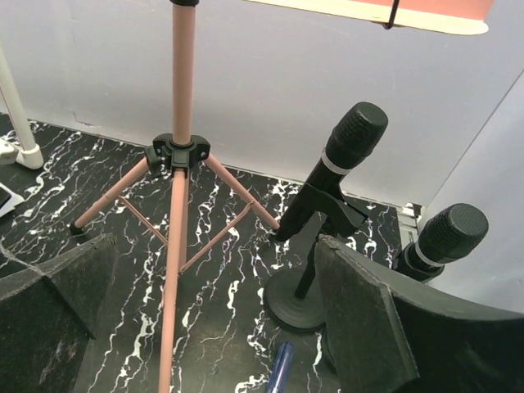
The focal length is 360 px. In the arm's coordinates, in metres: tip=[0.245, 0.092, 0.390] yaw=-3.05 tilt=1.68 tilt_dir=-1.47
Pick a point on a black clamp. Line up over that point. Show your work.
Black clamp: at (171, 155)
Spot straight below the gripper: below the image
Gap right in the image ~ -0.042 m
Gap up in the image ~ 0.203 m
Image right, in the arm's axes = (cos(yaw), sin(yaw)) = (cos(-3.05), sin(-3.05)) = (-0.996, -0.091)
Image up, in the arm's axes = (-sin(yaw), cos(yaw)) = (0.091, -0.996)
Move = gap right * image right + gap up * image up = -0.042 * (-0.996, -0.091) + 0.203 * (0.091, -0.996) = (0.060, -0.198) m
New position = tip + move = (0.245, 0.092) + (0.060, -0.198) = (0.305, -0.106) m
Length of the move = sqrt(0.060**2 + (-0.198)**2) = 0.207 m
Lined up to begin with (within 0.02 m)? 0.207 >= 0.02, so no
